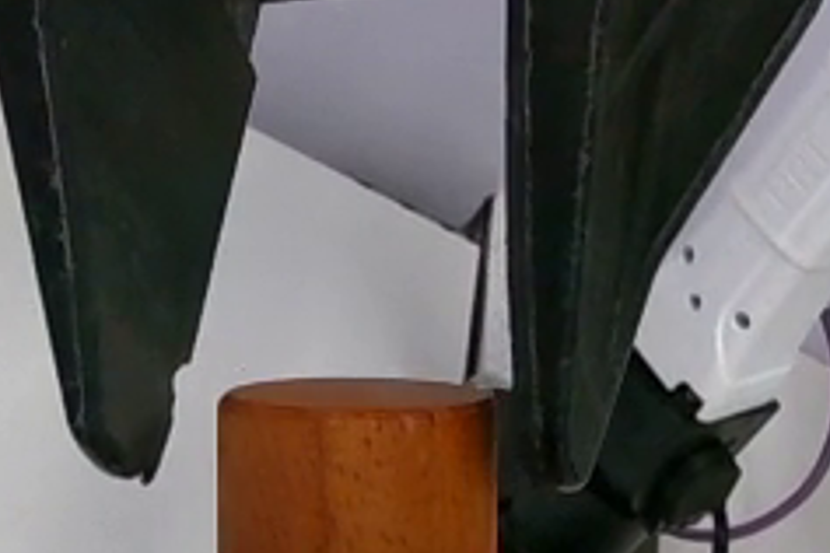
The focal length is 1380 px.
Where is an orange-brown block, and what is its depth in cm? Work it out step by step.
Location: (355, 481)
Edges: (218, 544), (495, 544)
Size in the image = 495 - 218 = 277 px
Actual size ≈ 2.8 cm
Depth = focal length * actual size / size in the image = 1380 * 2.8 / 277 = 13.9 cm
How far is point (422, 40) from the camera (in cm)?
81.3
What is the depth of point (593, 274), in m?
0.133
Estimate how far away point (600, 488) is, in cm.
60.9
